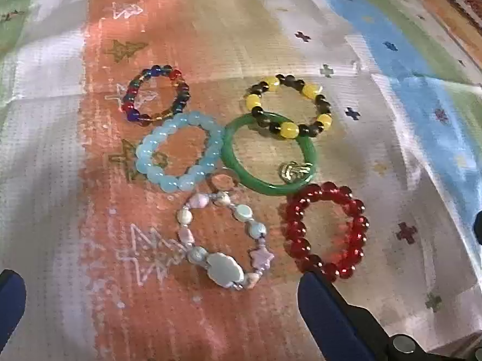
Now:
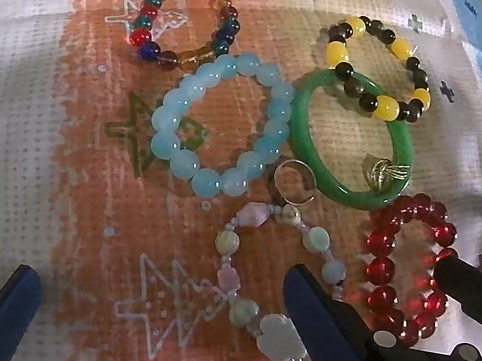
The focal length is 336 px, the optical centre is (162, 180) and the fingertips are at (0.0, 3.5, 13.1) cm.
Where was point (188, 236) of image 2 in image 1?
[160, 214]
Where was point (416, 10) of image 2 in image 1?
[329, 60]
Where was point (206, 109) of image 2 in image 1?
[169, 146]
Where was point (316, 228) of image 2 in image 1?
[241, 205]
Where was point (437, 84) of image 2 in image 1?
[342, 110]
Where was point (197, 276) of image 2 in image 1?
[167, 237]
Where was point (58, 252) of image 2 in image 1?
[82, 222]
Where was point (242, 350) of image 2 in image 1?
[200, 282]
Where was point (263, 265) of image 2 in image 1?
[209, 230]
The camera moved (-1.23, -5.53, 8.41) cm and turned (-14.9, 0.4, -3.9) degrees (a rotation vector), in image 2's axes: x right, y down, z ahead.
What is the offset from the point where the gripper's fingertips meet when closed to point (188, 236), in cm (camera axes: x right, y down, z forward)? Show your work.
Match in image 1: (160, 214)
Lens distortion: small
With the camera's turn undone = (160, 214) rotated by (14.9, -0.4, 3.9) degrees = (158, 126)
Parallax in y = 126 - 236 = -110 px
Pixels from centre = 126 - 180 = -54 px
Depth = (focal length * move down - pixels from centre * move ahead) / parallax = (336 * (-5.53) - (-54) * 8.41) / (-110) = (-1858.08 - (-454.14)) / (-110) = -1403.94 / (-110) = 12.8 cm
Right of the camera = (x - centre x) * depth / focal length = (188 - 162) * 12.8 / 336 = 1.0 cm
Down from the camera = (y - centre y) * depth / focal length = (236 - 180) * 12.8 / 336 = 2.1 cm
From the fingertips = (right, down, depth) - fingertips = (1.0, 2.1, 12.8) - (0.0, 3.5, 13.1) = (1.0, -1.4, -0.3) cm
Is that point where the fingertips would close? maybe
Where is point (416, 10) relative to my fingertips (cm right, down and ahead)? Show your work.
Match in image 1: (329, 60)
Lens distortion: too large to triangulate
Estimated depth: about 17.5 cm
Right of the camera: about 19.3 cm
Down from the camera: about -13.0 cm
From the fingertips = (right, down, depth) - fingertips = (19.3, -13.0, 17.5) - (0.0, 3.5, 13.1) = (19.3, -16.5, 4.4) cm
Is that point where the fingertips would close? no
